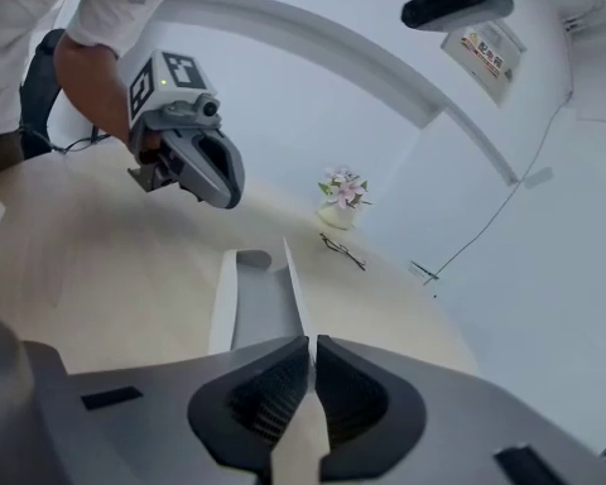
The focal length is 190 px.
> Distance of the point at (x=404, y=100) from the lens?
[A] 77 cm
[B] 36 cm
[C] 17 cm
A
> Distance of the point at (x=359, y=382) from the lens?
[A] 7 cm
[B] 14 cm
A
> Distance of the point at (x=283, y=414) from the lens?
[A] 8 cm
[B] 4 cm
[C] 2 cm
A
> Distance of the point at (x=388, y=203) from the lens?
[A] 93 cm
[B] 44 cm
A
